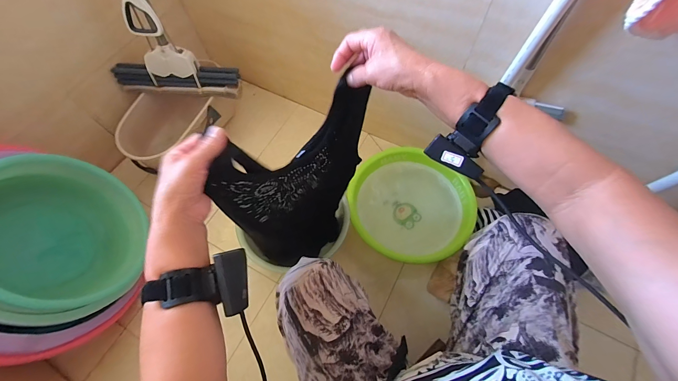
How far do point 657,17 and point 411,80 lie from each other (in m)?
0.34

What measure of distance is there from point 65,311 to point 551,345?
0.93 m

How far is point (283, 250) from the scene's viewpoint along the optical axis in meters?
0.88

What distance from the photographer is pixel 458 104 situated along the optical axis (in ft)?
1.07

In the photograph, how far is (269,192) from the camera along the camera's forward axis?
0.46m

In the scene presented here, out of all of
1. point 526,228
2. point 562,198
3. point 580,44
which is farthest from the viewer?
point 580,44

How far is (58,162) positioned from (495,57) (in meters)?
1.01

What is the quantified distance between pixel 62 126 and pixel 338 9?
0.82 meters

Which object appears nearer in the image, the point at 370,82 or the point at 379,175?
the point at 370,82

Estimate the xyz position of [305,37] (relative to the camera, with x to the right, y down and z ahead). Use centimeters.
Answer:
(-9.3, -42.9, 82.1)

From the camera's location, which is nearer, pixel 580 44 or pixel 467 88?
pixel 467 88

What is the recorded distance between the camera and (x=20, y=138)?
0.75 meters

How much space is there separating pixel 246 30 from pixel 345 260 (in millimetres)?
791

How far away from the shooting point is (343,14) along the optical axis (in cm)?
69.9

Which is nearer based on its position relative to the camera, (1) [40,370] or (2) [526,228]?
(2) [526,228]

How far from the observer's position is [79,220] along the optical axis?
726 millimetres

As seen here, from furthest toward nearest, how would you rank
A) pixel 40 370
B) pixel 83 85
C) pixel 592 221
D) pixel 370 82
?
pixel 83 85, pixel 40 370, pixel 370 82, pixel 592 221

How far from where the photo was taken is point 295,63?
93.1cm

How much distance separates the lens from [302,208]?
0.88 metres

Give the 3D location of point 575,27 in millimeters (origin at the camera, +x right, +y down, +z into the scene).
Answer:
(426, -294, 528)

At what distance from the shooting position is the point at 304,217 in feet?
2.89

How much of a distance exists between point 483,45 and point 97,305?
1041 mm

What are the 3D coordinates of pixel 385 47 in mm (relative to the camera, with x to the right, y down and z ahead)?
(55, -169, 346)
